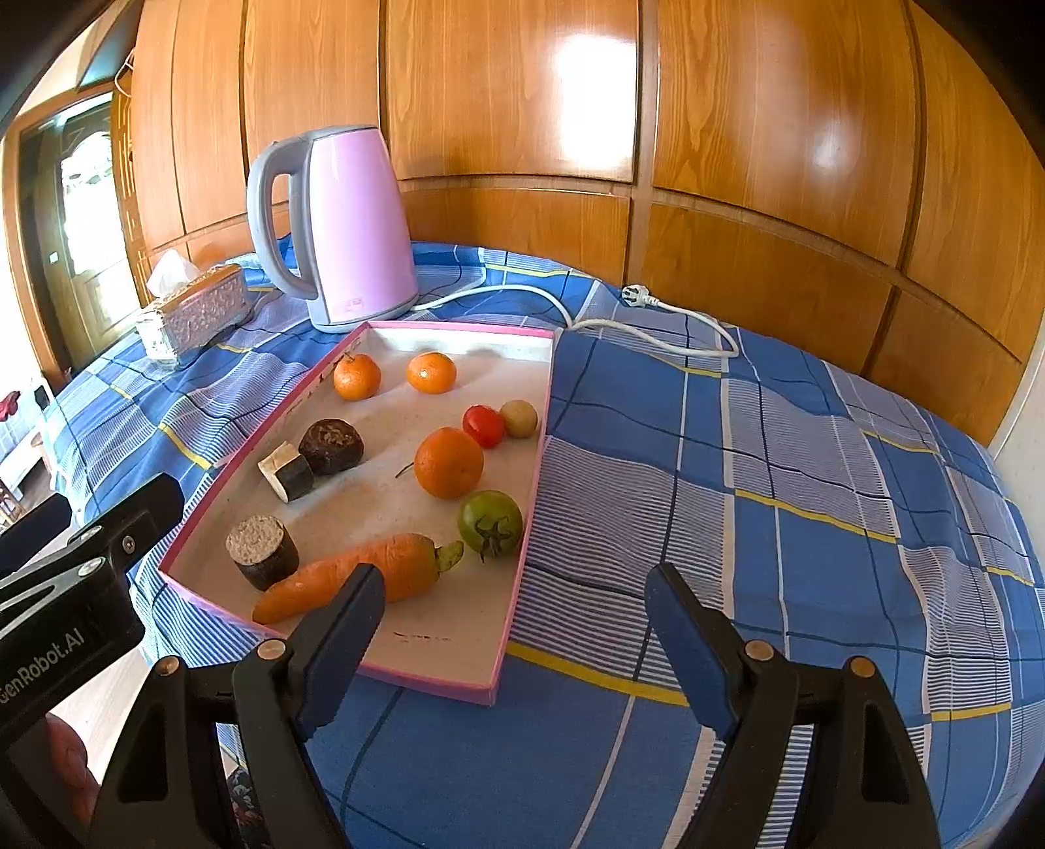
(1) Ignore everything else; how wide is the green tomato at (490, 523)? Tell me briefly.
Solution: Approximately 3.2 centimetres.
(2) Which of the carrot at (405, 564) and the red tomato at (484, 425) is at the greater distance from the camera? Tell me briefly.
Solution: The red tomato, I'd say.
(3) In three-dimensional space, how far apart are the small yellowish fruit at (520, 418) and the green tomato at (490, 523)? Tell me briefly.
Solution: approx 9.8 centimetres
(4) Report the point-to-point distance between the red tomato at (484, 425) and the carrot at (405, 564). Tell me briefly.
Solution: They're about 11.5 centimetres apart.
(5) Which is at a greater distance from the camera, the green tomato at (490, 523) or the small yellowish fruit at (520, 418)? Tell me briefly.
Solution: It's the small yellowish fruit.
